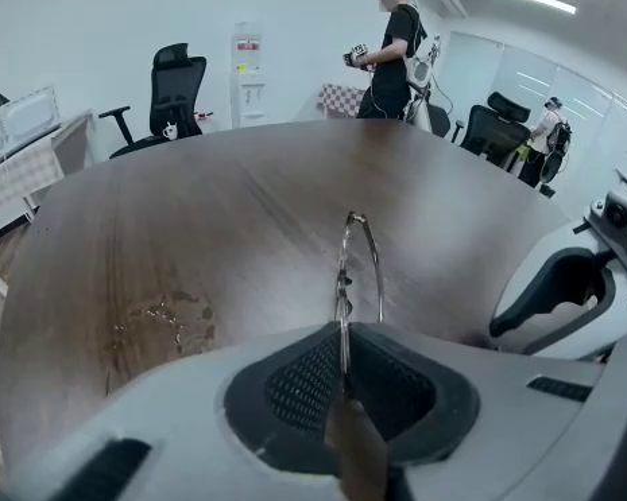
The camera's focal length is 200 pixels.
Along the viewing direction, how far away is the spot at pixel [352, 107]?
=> 1941 mm
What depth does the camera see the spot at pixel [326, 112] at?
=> 2284 mm
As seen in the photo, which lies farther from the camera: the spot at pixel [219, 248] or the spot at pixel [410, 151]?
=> the spot at pixel [410, 151]
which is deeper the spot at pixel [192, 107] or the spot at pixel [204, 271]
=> the spot at pixel [192, 107]
